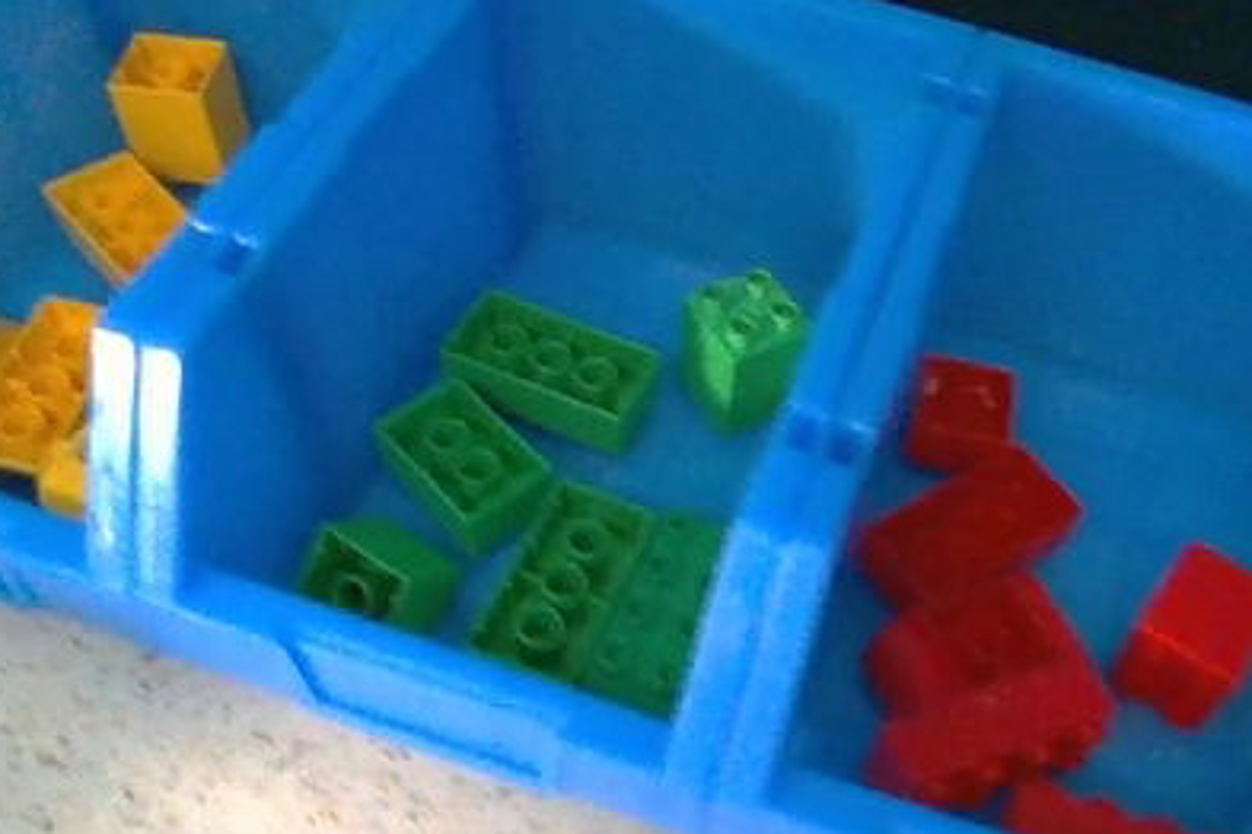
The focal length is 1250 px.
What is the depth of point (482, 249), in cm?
42.1
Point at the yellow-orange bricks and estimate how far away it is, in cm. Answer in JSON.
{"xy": [7, 380], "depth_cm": 37.9}
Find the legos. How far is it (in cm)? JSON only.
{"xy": [539, 472], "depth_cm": 37.4}
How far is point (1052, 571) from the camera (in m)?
0.40
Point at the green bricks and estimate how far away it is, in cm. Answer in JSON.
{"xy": [460, 456], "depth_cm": 37.9}
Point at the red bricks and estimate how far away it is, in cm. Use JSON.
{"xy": [1001, 526], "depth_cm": 38.0}
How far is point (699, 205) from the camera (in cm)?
43.1
